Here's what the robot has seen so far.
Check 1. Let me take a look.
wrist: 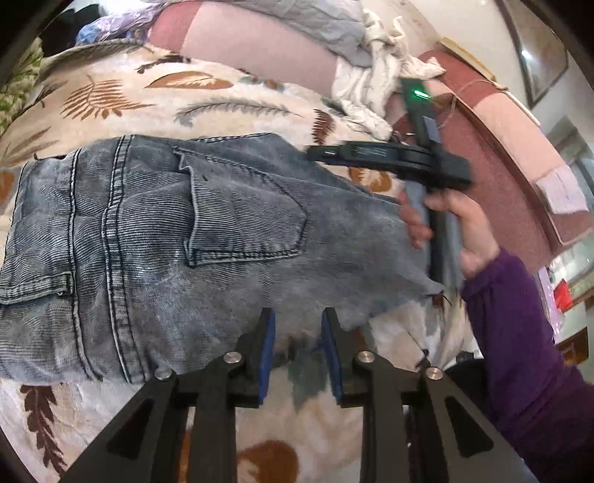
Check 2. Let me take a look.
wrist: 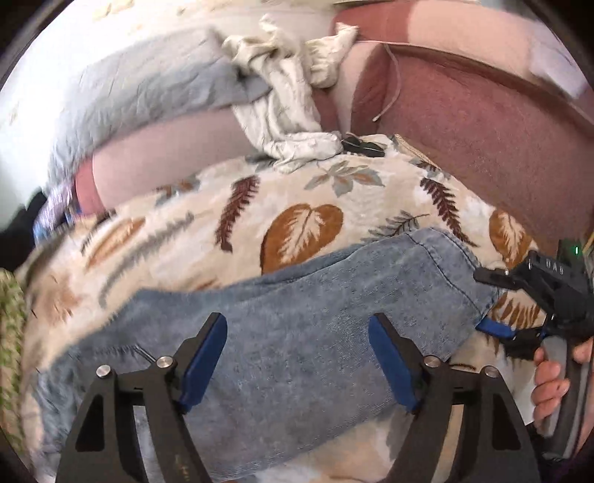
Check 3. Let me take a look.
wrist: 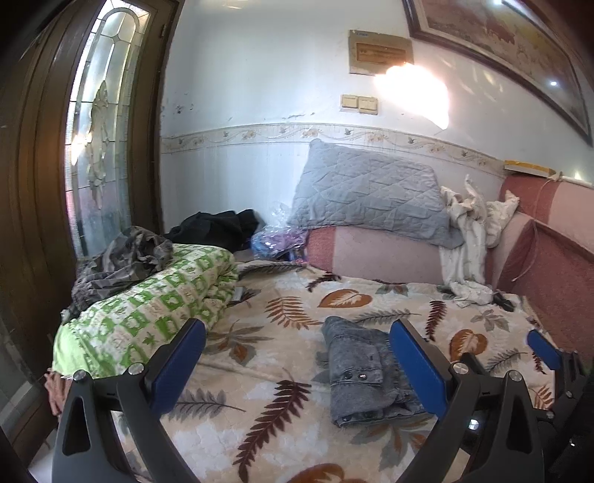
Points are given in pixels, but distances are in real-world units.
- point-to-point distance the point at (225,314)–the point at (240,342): 0.112 m
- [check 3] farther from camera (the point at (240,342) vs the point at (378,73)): The point at (378,73)
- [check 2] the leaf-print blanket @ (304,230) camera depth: 0.340 m
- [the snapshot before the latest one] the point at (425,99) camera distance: 0.461 m
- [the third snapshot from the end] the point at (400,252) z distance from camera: 0.272 m
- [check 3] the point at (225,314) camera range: 0.547 m
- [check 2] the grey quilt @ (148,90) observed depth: 0.329 m
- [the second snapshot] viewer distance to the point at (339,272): 0.248 m
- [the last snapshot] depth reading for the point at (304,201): 0.775 m
